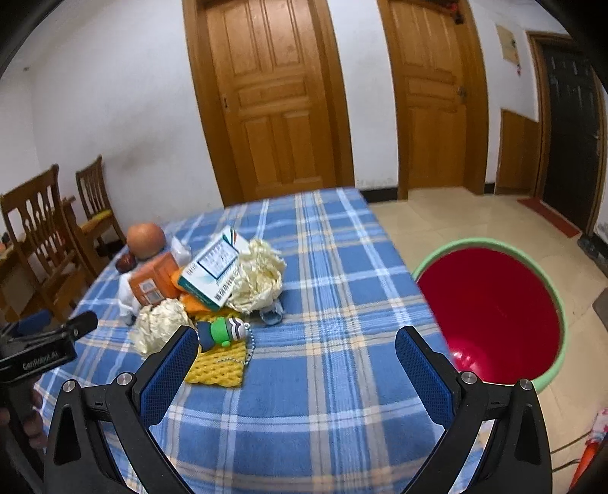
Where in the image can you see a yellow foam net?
[216, 365]

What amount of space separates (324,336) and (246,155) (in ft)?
5.76

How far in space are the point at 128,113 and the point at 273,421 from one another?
77.81 inches

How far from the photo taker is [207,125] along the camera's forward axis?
130.8 centimetres

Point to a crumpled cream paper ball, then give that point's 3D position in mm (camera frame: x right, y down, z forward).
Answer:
[159,324], at (-115, 53, 165)

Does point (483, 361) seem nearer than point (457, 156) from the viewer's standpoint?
Yes

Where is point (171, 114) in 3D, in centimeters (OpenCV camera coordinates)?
(-87.2, -99.5, 120.3)

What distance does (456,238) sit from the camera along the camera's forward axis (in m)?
1.20

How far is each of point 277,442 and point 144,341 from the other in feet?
0.45

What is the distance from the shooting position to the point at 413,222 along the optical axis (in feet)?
4.60

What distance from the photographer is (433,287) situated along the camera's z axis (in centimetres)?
30.9

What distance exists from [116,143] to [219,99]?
0.88 metres

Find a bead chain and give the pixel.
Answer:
[253, 344]

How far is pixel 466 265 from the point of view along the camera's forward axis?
0.29 metres

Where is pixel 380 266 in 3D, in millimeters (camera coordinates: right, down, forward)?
(93, 7, 257)

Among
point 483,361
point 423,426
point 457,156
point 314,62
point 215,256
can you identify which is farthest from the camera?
point 457,156

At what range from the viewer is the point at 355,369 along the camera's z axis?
0.539 feet

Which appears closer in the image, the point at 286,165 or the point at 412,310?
the point at 412,310

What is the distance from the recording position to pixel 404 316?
196 millimetres

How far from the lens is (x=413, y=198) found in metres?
1.70
